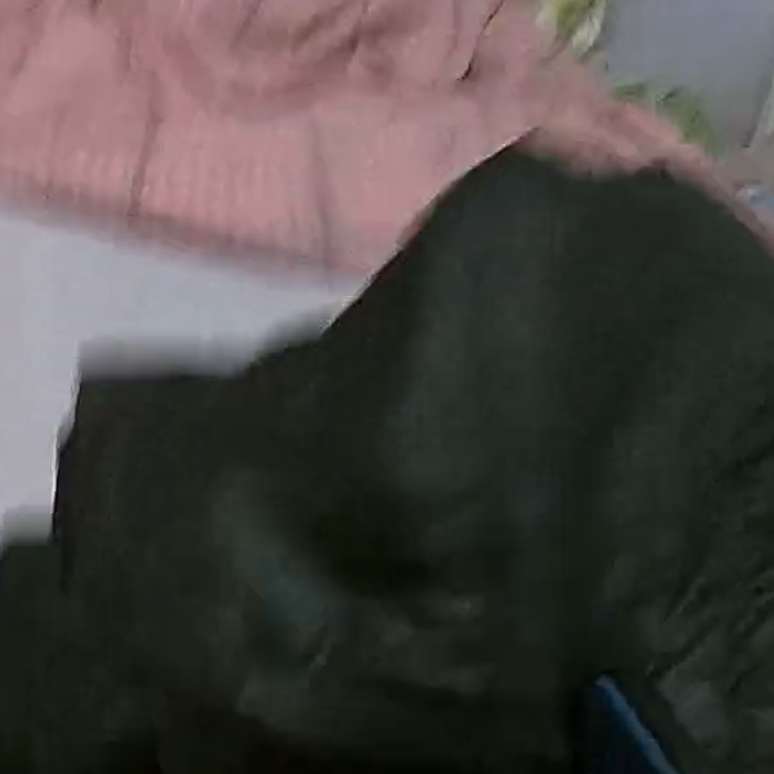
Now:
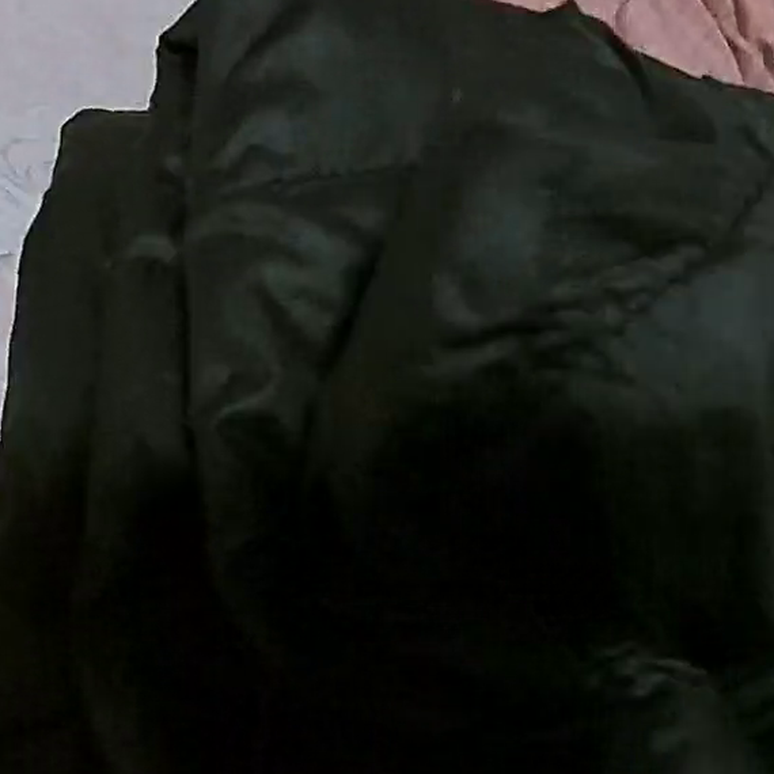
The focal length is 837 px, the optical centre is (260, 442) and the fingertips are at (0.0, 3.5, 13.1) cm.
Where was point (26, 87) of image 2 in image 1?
out of view
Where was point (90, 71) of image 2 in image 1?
[18, 458]
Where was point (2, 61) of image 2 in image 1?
out of view
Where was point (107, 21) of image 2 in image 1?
[26, 400]
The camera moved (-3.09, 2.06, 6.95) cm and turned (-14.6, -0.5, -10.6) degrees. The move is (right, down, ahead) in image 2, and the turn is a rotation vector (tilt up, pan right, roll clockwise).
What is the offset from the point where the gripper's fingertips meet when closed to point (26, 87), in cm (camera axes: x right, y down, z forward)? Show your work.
Match in image 1: out of view, so can't triangulate
Depth: about 21.1 cm
Right of the camera: about -6.5 cm
Down from the camera: about -9.8 cm
Offset = (right, down, depth) - fingertips = (-6.5, -9.8, 21.1) - (0.0, 3.5, 13.1) = (-6.5, -13.3, 8.0) cm
Would closing now pinch that exact spot? no
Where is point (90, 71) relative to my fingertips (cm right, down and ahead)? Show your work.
Match in image 1: (18, 458)
Lens distortion: too large to triangulate
Depth: about 22.7 cm
Right of the camera: about -5.1 cm
Down from the camera: about -11.0 cm
Offset = (right, down, depth) - fingertips = (-5.1, -11.0, 22.7) - (0.0, 3.5, 13.1) = (-5.1, -14.5, 9.6) cm
Would closing now pinch that exact spot? no
